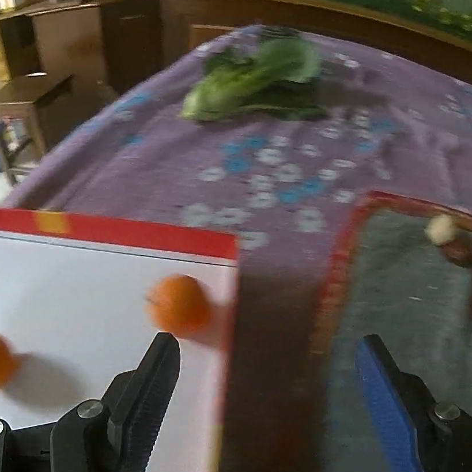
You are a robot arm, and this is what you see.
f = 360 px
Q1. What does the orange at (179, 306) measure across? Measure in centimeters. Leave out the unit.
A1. 3

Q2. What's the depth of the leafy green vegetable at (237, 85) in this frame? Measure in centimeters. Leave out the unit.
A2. 36

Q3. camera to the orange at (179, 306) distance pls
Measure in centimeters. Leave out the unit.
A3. 18

